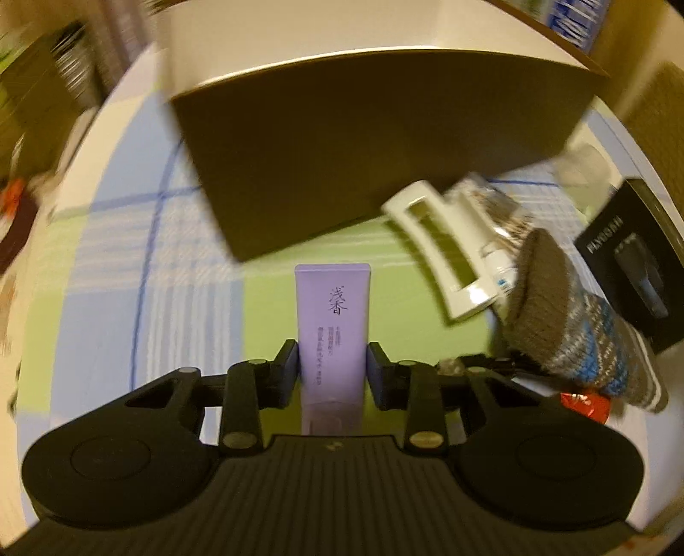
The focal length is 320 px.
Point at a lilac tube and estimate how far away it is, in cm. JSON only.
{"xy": [332, 317], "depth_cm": 12.1}
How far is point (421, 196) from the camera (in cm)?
18.9
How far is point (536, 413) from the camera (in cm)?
6.1
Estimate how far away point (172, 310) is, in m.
0.177
